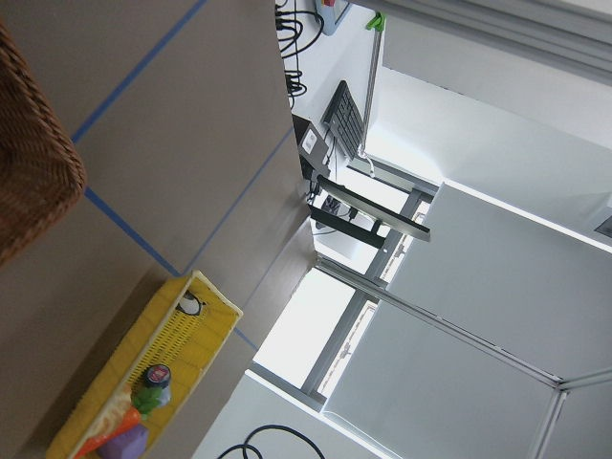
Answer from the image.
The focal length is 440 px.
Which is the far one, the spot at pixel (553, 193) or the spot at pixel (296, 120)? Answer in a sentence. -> Measured from the camera, the farther of the spot at pixel (553, 193) and the spot at pixel (296, 120) is the spot at pixel (553, 193).
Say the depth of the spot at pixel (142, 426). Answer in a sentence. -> The spot at pixel (142, 426) is at a depth of 0.85 meters.
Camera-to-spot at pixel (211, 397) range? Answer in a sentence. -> The spot at pixel (211, 397) lies at roughly 1.31 meters from the camera.
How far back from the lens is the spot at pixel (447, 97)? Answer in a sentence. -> Looking through the camera, the spot at pixel (447, 97) is about 2.47 meters away.
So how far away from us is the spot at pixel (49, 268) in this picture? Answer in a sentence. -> The spot at pixel (49, 268) has a depth from the camera of 0.53 meters.
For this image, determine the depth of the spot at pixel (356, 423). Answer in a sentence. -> The range from the camera to the spot at pixel (356, 423) is 2.52 meters.
